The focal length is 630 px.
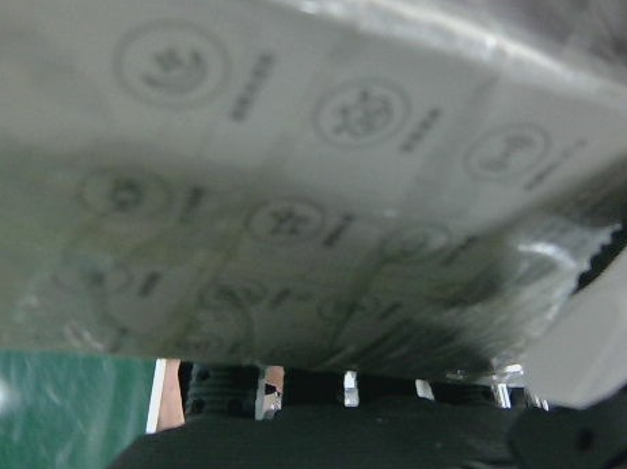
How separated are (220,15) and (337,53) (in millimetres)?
14

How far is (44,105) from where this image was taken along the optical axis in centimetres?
7.4

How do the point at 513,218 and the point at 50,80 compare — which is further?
the point at 513,218

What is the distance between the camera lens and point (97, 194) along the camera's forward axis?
3.37 inches

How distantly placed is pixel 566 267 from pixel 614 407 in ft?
0.118

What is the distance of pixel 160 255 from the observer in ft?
0.319

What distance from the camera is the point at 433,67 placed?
7.6 centimetres

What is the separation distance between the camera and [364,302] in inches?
4.55

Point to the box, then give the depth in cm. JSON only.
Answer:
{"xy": [289, 134], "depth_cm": 8.1}

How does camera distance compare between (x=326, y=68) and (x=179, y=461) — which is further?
(x=179, y=461)

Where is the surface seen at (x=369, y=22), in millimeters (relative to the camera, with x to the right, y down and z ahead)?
(6, -24, 71)

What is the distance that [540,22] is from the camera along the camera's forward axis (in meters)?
0.087

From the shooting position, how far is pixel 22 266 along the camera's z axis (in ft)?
0.315

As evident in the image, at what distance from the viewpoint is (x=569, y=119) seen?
0.086 metres

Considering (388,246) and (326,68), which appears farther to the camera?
(388,246)

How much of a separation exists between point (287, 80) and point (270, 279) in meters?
0.041

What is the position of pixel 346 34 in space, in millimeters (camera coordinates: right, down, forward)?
(4, -23, 71)
